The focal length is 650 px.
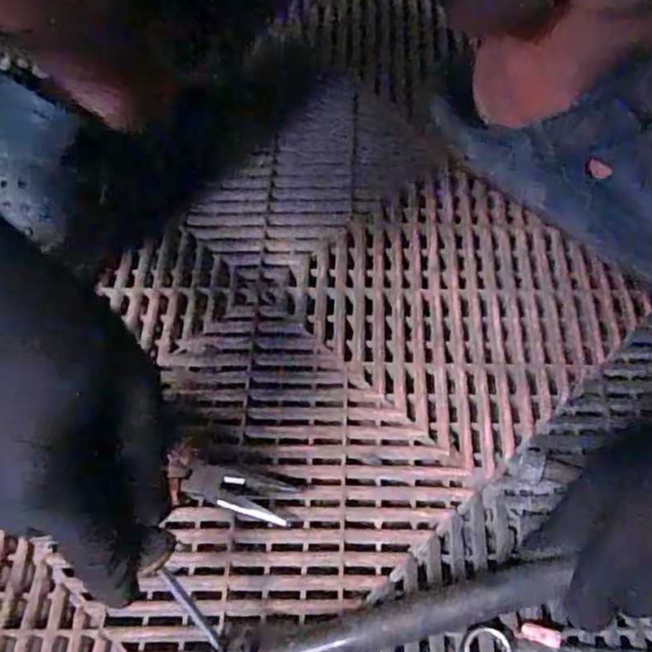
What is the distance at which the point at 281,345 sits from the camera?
43.3 cm

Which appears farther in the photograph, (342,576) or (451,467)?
(451,467)

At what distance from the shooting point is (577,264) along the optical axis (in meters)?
0.459

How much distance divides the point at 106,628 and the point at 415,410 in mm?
210

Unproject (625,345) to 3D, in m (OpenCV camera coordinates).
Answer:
(0.199, 0.013, 0.415)

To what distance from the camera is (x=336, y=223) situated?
49.4 cm

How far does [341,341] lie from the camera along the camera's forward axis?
1.420 feet

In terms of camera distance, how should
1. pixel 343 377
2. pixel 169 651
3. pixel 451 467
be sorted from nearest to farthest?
1. pixel 169 651
2. pixel 451 467
3. pixel 343 377

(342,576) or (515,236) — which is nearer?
(342,576)

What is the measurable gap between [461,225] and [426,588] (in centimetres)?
26.9

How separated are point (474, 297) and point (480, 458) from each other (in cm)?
12.2

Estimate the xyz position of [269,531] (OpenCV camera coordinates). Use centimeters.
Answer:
(-3.1, 11.5, 35.7)

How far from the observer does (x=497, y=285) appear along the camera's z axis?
45.7 cm

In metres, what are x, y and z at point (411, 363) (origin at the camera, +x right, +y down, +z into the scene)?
(0.057, 0.025, 0.419)

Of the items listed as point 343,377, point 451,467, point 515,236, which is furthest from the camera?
point 515,236

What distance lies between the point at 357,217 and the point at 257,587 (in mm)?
275

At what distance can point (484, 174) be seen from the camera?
0.494 m

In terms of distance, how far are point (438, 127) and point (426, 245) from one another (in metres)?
0.096

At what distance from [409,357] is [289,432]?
0.092 meters

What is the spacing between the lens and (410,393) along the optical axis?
1.331ft

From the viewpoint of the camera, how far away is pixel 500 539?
1.127 ft

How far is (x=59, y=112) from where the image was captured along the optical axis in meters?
0.445

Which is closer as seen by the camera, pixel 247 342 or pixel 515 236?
pixel 247 342
